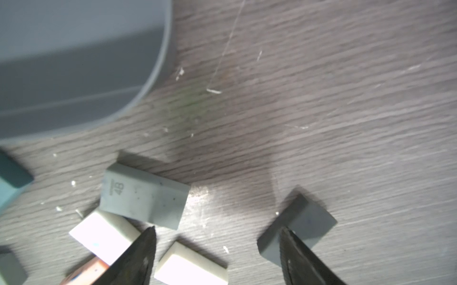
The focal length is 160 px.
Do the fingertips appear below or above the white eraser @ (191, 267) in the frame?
above
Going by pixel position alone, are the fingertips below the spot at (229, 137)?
yes
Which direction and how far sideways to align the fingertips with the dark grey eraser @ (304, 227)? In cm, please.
right: 5.0
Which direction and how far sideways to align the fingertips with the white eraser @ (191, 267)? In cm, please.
left: 2.0
